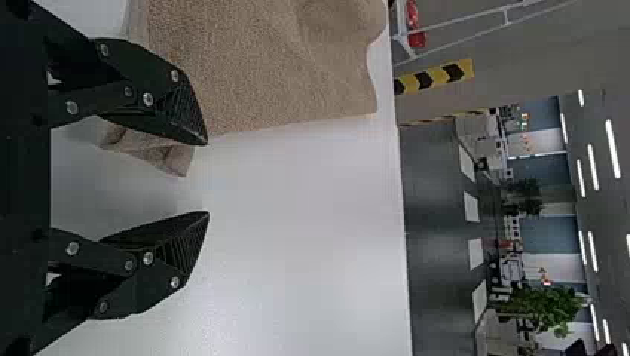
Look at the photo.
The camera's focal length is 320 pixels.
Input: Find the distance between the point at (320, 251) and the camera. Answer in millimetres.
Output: 332 millimetres
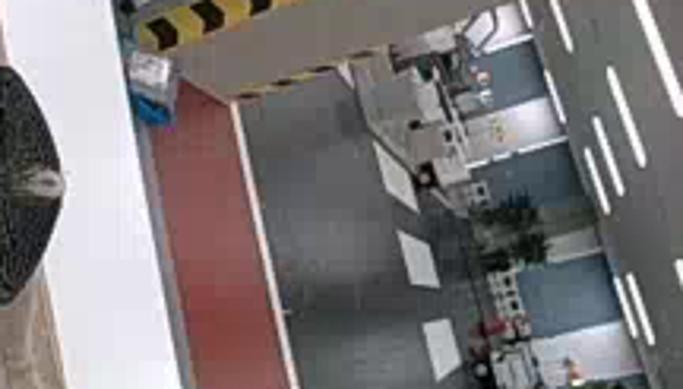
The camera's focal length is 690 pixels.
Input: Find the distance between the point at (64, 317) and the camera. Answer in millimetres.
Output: 468 millimetres
